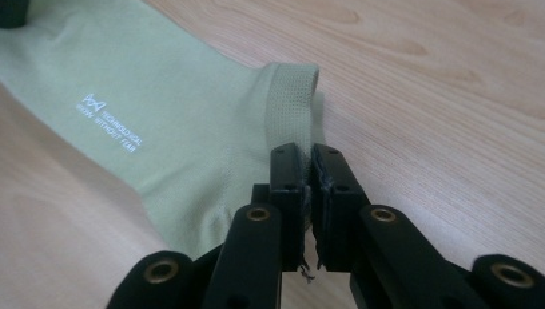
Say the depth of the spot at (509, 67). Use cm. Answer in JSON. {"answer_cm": 18.6}
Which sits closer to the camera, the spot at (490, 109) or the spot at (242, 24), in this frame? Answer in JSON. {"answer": "spot at (490, 109)"}
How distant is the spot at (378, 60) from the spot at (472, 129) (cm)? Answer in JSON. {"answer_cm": 7.1}
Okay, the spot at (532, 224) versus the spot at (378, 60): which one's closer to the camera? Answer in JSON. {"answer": "spot at (532, 224)"}
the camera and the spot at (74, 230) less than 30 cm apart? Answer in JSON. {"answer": true}
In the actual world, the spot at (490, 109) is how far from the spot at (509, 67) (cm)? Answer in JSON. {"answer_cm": 3.5}
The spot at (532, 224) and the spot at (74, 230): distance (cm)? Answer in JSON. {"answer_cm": 25.1}
